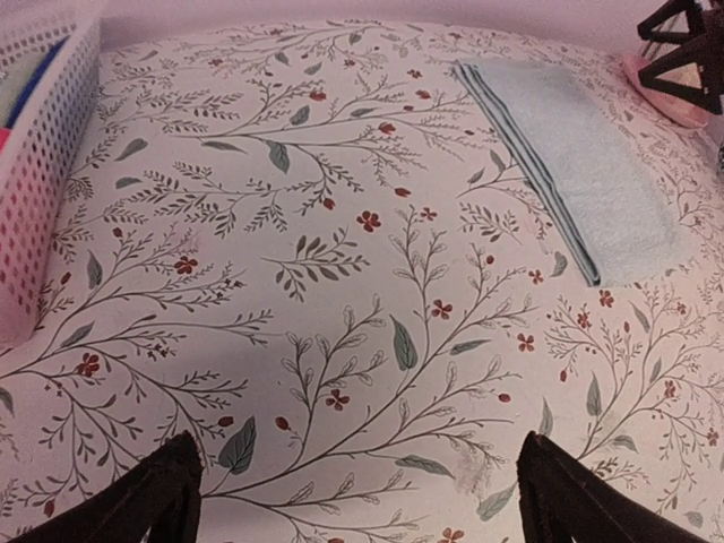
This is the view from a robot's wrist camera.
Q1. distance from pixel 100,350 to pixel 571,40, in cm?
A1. About 80.3 cm

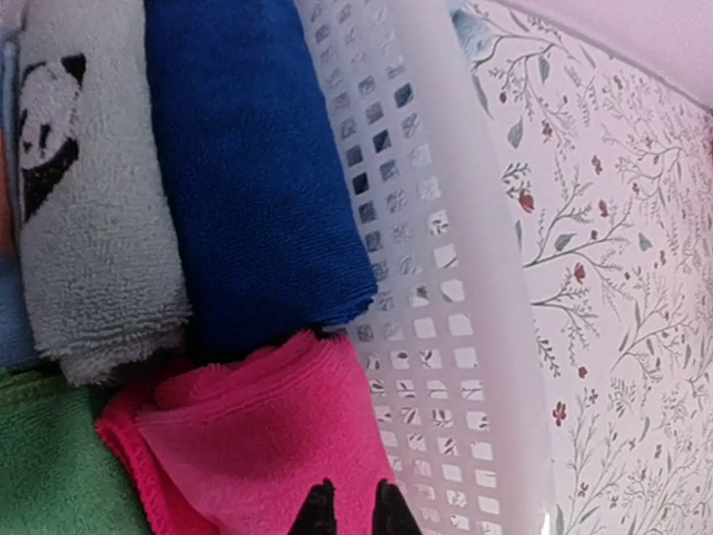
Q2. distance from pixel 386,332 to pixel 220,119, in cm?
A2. About 8.9 cm

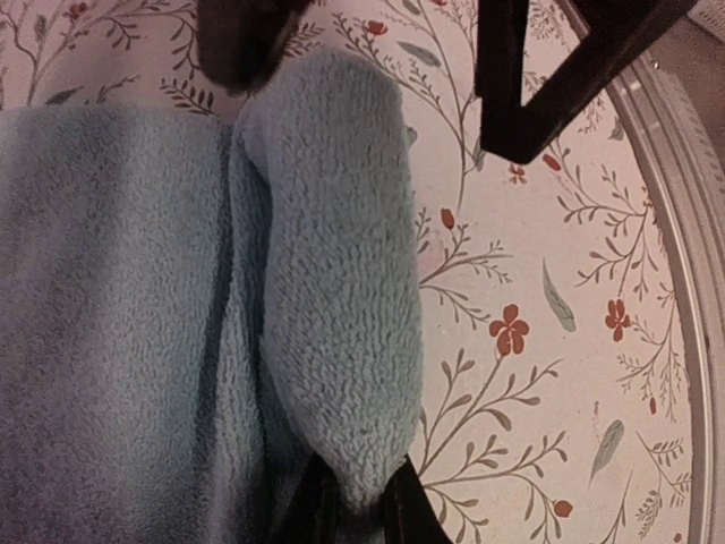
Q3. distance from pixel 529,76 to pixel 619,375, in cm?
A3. About 16.1 cm

